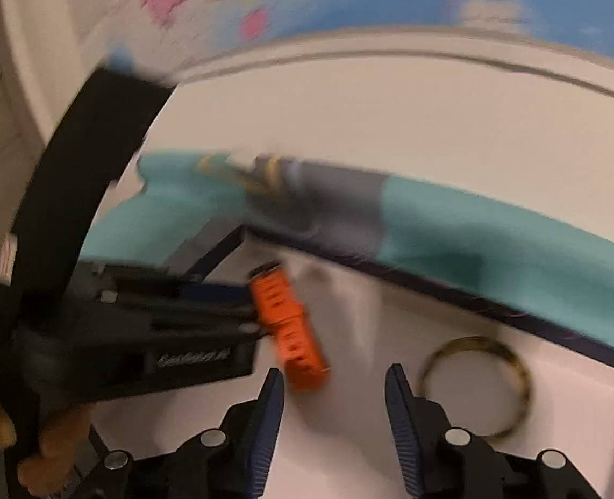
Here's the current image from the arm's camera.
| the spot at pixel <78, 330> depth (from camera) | 0.070 m |
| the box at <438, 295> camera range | 0.176 m |
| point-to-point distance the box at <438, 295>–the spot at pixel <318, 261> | 0.091 m |
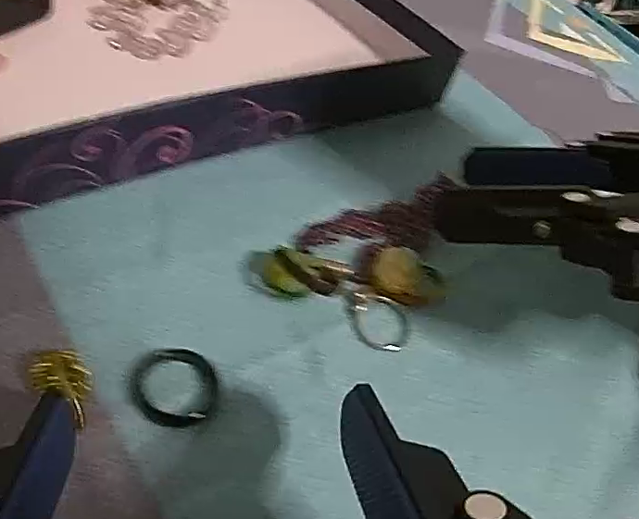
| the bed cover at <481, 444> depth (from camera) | 0.156 m |
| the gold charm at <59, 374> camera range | 0.128 m |
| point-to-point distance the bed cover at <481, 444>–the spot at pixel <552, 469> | 0.027 m |
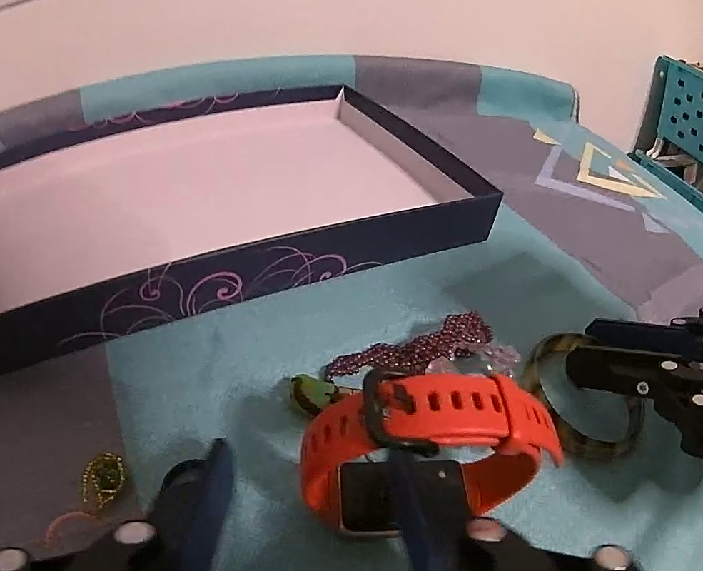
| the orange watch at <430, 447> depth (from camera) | 0.079 m |
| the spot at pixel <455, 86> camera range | 0.458 m |
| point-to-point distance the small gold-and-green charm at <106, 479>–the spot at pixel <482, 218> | 0.212 m |
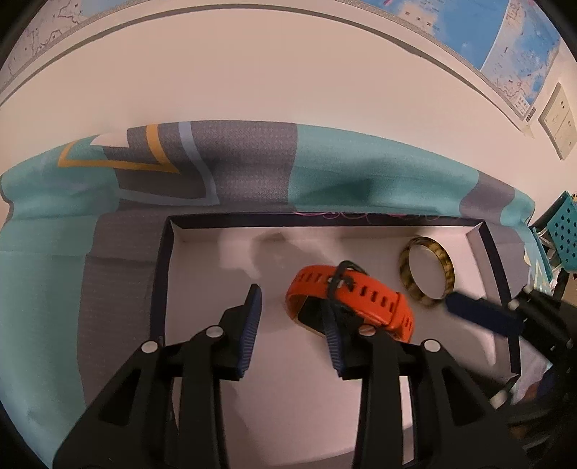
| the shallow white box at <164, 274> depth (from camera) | 0.108 m |
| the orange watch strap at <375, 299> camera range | 0.092 m |
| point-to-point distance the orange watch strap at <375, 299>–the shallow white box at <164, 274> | 0.110 m |
